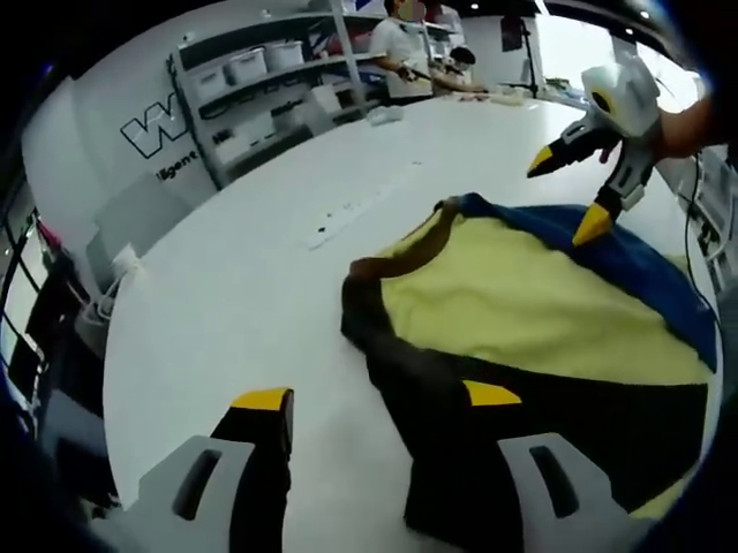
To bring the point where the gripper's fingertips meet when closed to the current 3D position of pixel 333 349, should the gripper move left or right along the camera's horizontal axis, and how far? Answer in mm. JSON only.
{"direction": "left", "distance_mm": 29}

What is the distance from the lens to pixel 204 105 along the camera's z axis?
1.070 metres

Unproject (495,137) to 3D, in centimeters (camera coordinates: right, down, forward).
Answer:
(29.1, -33.2, 46.8)

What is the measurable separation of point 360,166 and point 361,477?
1.583ft

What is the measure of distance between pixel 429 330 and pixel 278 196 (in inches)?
16.07

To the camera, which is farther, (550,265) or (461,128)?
(461,128)

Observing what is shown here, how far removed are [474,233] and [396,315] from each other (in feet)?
0.399

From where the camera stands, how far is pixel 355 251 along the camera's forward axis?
0.262 metres

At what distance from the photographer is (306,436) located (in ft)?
0.455

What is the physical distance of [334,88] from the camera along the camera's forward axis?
2.080 metres

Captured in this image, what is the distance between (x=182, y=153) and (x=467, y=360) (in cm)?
251.0

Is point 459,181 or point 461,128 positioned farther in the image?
point 461,128

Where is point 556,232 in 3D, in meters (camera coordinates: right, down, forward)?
(0.181, -0.043, 0.191)

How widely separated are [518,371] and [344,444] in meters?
0.123

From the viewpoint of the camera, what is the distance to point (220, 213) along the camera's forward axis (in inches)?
19.18

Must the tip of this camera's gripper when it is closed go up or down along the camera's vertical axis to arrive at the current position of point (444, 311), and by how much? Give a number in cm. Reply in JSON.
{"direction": "up", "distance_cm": 2.4}

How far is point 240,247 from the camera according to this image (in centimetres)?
33.8

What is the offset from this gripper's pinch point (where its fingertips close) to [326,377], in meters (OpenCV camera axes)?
(-0.032, 0.025, 0.044)

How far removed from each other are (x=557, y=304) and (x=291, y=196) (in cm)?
43.9

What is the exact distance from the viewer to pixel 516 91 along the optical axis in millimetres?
1148

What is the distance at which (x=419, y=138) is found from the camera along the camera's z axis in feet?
1.731

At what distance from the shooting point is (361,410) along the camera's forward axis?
14.6 cm

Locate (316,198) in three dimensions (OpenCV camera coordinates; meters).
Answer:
(-0.096, -0.129, 0.388)

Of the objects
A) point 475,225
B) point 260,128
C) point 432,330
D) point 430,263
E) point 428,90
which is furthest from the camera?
point 260,128

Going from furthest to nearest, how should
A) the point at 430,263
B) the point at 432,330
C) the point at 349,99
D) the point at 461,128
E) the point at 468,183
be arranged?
1. the point at 349,99
2. the point at 461,128
3. the point at 468,183
4. the point at 430,263
5. the point at 432,330

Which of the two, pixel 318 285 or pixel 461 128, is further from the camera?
pixel 461 128

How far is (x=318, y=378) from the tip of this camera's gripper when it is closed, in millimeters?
65
